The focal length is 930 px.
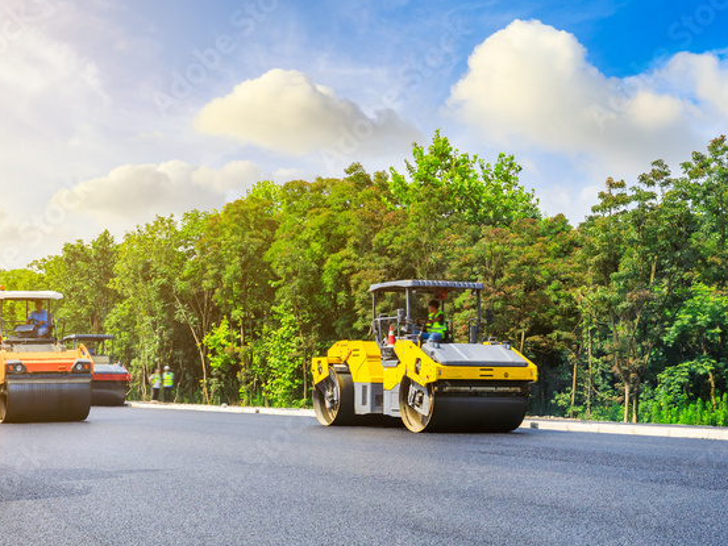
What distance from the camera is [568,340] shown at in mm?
29311

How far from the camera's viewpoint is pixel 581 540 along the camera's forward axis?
5793 millimetres

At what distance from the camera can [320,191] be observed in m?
40.2

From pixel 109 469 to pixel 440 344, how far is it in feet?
20.4

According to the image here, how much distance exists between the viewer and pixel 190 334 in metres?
46.9

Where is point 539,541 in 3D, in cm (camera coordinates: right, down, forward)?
(107, 165, 574)

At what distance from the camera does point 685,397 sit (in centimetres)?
2741

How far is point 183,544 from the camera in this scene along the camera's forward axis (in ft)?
18.1

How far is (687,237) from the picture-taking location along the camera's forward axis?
87.8ft

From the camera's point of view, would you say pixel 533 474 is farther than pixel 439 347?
No

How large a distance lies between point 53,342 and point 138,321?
94.9ft

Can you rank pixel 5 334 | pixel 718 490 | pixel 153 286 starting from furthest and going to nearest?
pixel 153 286 > pixel 5 334 > pixel 718 490

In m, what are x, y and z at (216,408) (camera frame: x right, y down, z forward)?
(-4.60, 4.23, 28.59)

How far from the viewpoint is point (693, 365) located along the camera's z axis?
89.0 feet

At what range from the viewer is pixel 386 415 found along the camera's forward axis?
16060mm

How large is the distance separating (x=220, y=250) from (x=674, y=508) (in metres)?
35.7

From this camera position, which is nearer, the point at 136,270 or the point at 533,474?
the point at 533,474

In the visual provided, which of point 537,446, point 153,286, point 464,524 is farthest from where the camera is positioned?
point 153,286

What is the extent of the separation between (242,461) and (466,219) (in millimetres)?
24953

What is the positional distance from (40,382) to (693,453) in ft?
35.7

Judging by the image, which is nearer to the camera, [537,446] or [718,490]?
[718,490]

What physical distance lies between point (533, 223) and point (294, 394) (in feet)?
42.0

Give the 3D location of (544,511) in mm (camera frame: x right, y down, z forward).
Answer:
(1318, 1750, 6858)
